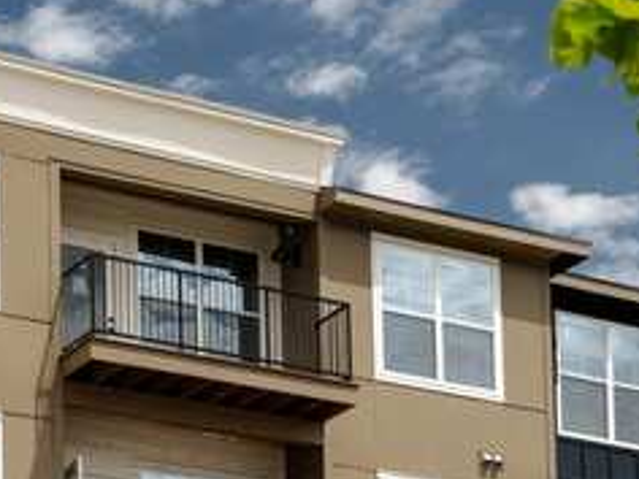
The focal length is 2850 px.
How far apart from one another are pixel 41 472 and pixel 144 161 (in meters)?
4.33

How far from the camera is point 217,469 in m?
35.9

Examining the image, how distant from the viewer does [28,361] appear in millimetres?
34085

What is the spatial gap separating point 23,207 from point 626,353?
10.4m

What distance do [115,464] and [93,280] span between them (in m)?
2.30

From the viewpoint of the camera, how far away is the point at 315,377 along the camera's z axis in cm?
3527

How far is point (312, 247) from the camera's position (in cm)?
3693

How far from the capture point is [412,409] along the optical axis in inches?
1470

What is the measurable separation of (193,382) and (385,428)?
3.51 meters

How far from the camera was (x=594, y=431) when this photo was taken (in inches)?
1573

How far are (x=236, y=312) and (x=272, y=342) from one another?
29.5 inches

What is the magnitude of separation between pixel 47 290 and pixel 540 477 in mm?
7838

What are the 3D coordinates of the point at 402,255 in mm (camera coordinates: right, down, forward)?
(1096, 216, 37851)

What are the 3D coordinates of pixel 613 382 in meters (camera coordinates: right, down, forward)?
(4.18, 2.04, 40.51)

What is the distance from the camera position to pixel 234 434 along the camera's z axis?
35732 mm

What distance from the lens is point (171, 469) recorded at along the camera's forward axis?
3546cm

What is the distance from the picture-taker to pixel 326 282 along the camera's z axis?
121ft

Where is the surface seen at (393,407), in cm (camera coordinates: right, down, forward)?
(97, 219, 3714)
